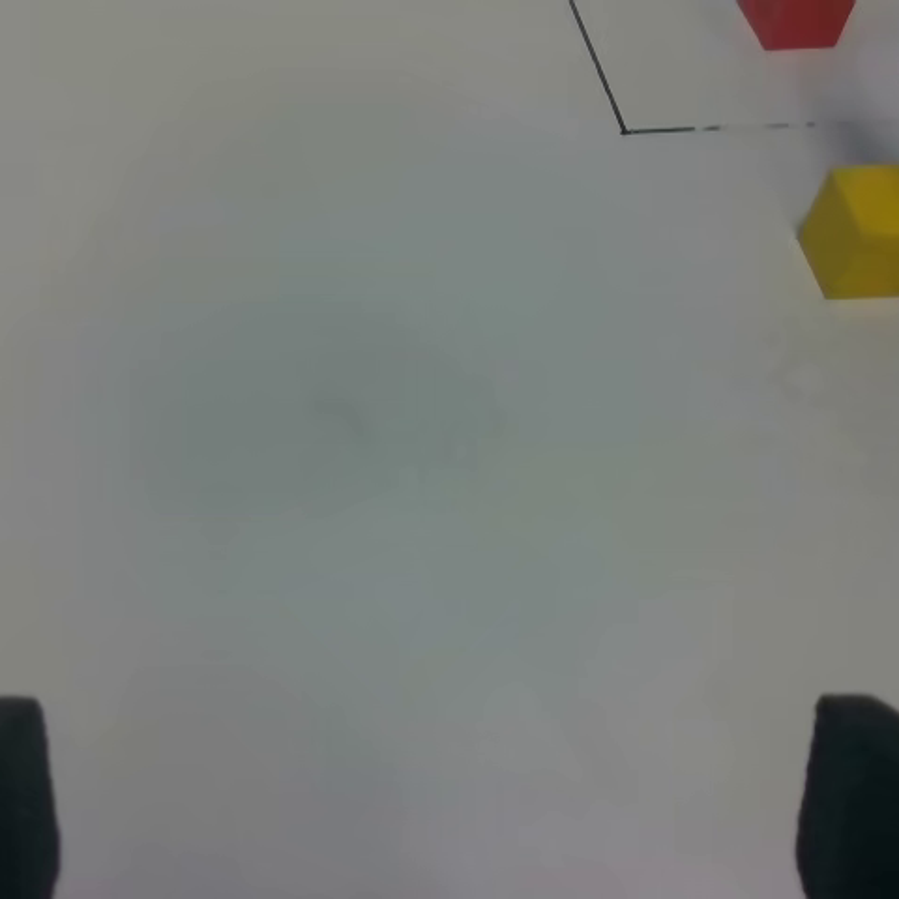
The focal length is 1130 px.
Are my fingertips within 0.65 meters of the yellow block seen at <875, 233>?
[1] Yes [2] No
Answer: 1
